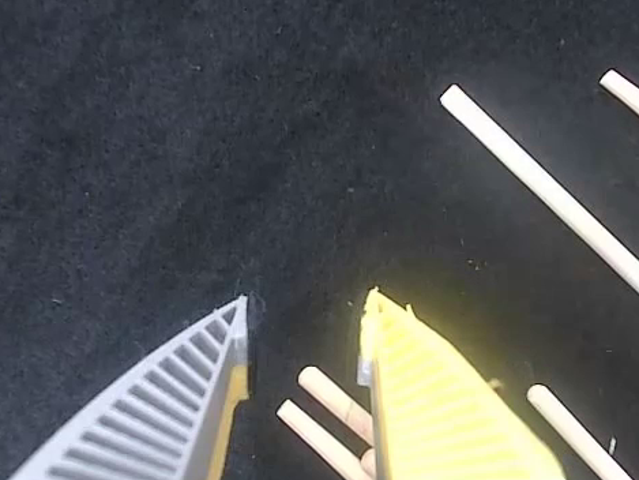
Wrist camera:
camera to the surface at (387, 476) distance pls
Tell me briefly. The depth of the surface at (387, 476) is 8.9 centimetres.
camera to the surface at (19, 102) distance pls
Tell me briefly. The depth of the surface at (19, 102) is 15.3 centimetres.
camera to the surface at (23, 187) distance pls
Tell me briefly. The depth of the surface at (23, 187) is 15.1 centimetres.
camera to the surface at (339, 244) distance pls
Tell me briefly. The depth of the surface at (339, 244) is 15.6 centimetres.
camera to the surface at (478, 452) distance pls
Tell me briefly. The depth of the surface at (478, 452) is 8.9 centimetres.
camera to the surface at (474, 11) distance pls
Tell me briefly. The depth of the surface at (474, 11) is 16.7 centimetres.
